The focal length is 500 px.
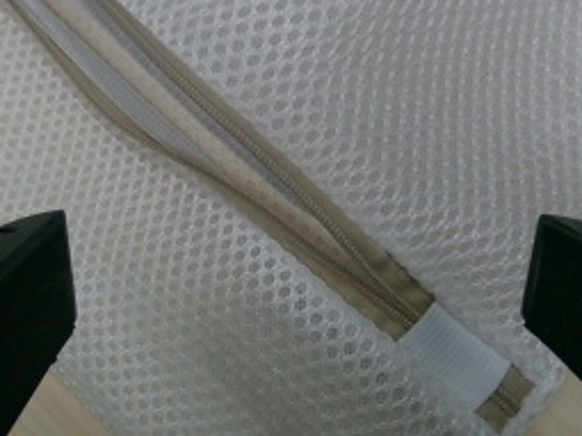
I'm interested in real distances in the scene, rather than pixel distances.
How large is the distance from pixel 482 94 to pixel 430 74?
0.055ft

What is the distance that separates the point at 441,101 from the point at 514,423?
0.093m

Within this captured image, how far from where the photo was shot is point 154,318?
14.1 cm

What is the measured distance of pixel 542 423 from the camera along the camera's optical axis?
0.469 ft

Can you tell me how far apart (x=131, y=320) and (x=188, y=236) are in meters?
0.029

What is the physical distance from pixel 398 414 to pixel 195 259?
69 mm

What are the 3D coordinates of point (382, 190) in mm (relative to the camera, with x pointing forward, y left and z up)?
(147, -26, 8)

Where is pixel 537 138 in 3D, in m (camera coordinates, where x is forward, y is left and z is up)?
(0.151, -0.073, 0.024)

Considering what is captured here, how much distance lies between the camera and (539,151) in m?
0.151

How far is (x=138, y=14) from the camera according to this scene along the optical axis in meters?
0.148

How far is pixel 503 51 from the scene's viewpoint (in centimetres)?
15.5

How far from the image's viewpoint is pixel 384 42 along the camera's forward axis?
15.4 centimetres

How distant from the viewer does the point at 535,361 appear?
14.1 centimetres

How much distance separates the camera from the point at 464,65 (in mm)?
155

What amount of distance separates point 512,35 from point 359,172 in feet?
0.214

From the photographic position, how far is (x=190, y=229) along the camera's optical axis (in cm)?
14.3

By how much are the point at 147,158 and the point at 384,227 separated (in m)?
0.073

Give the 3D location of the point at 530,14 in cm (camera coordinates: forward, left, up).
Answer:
(15.7, -7.4, 6.3)
